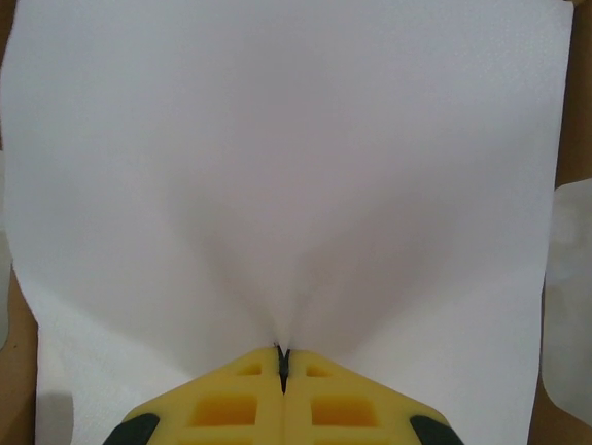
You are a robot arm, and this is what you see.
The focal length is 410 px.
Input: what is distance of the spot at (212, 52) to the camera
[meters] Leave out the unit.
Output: 0.140
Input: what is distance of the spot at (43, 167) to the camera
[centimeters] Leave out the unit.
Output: 14.3
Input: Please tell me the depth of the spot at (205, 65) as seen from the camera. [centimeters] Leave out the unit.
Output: 14.1
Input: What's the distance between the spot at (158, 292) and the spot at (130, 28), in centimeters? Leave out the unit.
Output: 9.5
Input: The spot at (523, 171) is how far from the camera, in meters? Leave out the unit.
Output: 0.146
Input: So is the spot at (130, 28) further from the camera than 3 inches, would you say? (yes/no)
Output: yes
